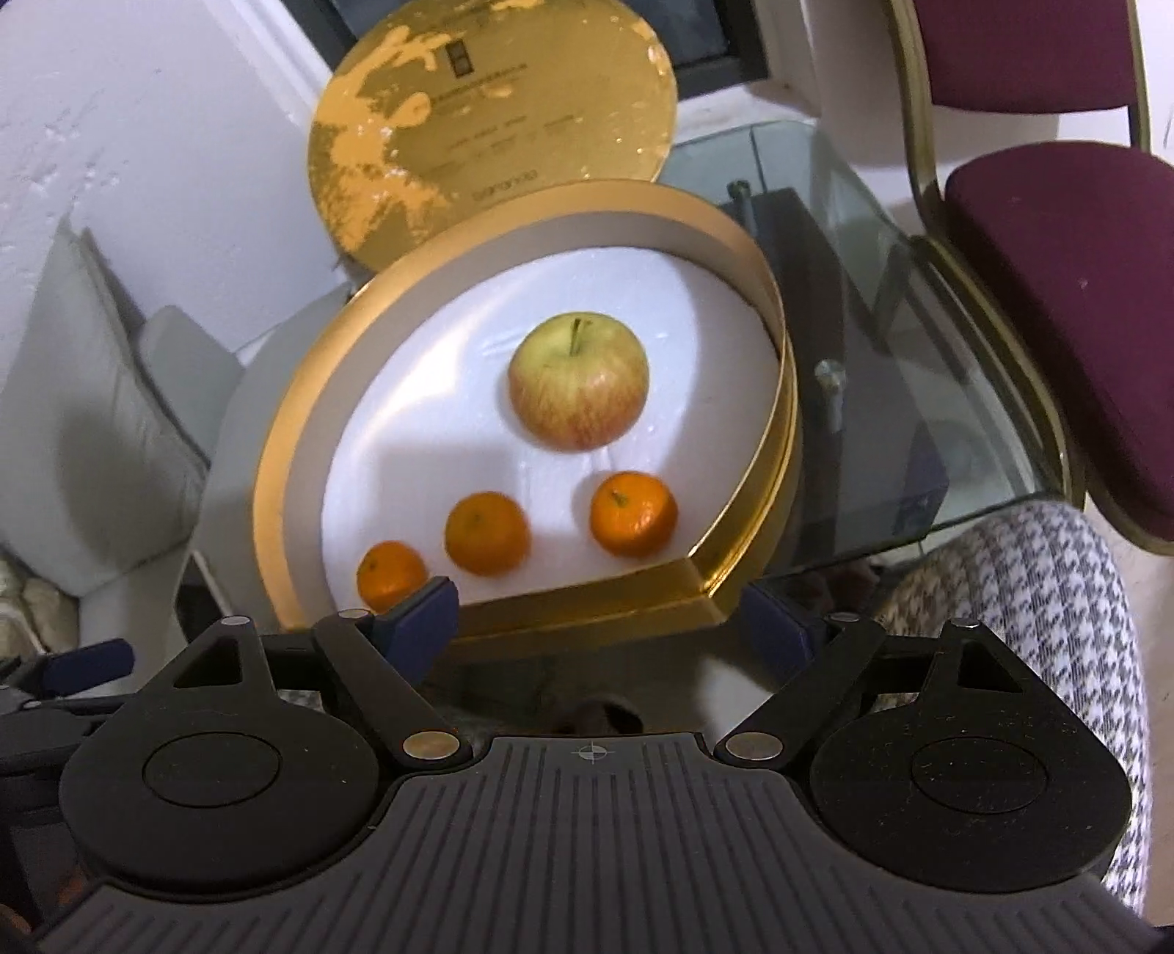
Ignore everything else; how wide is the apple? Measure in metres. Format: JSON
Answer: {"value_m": 0.076}
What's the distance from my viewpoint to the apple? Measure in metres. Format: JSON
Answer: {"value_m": 0.279}
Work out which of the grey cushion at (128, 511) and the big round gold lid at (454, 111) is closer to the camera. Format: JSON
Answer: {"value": "big round gold lid"}
